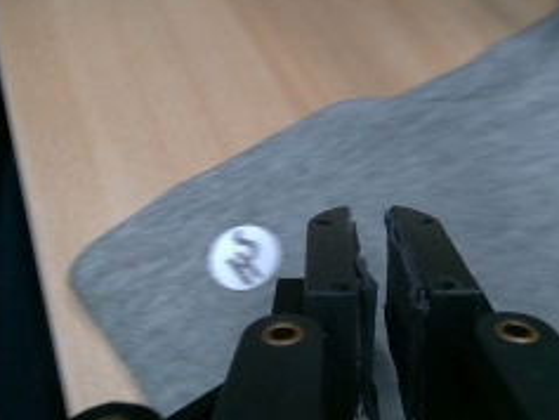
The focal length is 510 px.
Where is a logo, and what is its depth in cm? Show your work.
Pixel: (244, 256)
Edge pixels: (208, 257), (281, 257)
Size in the image = 281 - 208 = 73 px
Physical size ~ 1.9 cm
Distance = focal length * physical size / size in the image = 510 * 1.9 / 73 = 13.3 cm
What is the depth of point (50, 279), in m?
0.134
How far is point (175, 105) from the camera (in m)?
0.161
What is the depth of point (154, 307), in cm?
12.9
